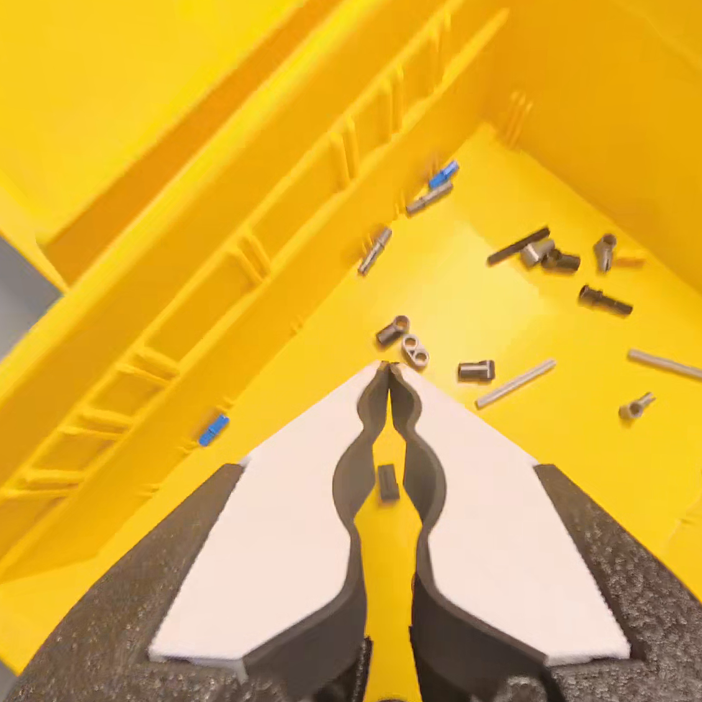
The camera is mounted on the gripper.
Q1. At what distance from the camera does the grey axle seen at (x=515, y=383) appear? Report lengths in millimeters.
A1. 210

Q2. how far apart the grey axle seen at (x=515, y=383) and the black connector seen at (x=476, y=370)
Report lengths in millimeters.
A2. 18

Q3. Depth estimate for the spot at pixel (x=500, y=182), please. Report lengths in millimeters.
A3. 238

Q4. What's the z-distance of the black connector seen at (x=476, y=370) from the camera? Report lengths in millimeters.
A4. 209

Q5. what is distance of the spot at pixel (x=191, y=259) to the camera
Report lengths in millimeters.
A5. 148

